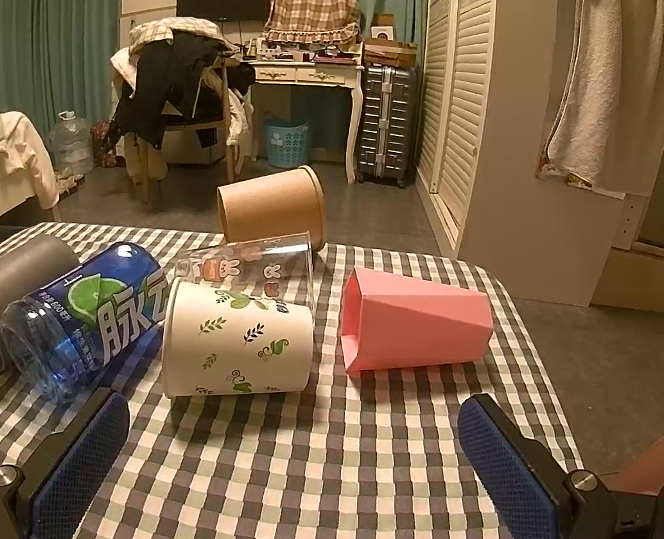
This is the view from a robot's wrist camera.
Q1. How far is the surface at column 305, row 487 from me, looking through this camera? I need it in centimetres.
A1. 18.1 centimetres, roughly.

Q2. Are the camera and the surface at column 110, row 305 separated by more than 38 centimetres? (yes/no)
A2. No

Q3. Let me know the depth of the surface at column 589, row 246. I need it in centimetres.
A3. Estimated at 121.1 centimetres.

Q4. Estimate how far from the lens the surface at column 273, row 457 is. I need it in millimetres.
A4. Maybe 196 millimetres.

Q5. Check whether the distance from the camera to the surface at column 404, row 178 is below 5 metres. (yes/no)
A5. Yes

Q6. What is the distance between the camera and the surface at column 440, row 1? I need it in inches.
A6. The surface at column 440, row 1 sits about 71.5 inches away.

